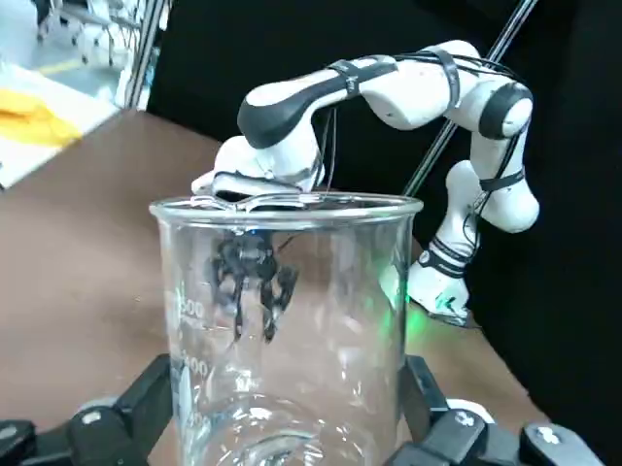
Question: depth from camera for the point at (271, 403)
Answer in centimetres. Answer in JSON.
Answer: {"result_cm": 15.2}

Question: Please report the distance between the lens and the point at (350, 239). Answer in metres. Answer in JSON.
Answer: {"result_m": 0.136}

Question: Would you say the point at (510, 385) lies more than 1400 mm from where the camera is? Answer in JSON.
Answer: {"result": false}

